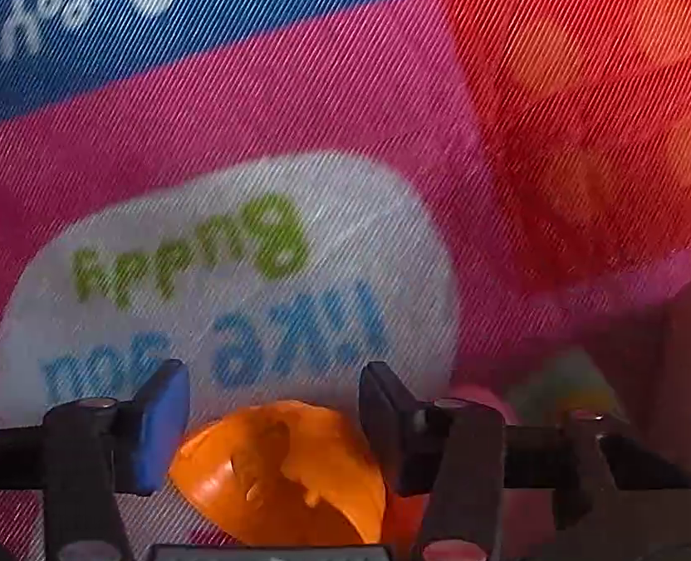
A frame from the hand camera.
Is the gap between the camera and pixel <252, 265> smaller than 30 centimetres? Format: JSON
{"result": true}
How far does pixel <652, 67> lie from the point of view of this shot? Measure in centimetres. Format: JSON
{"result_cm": 17.2}
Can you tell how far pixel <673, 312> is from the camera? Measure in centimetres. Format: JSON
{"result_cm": 17.4}
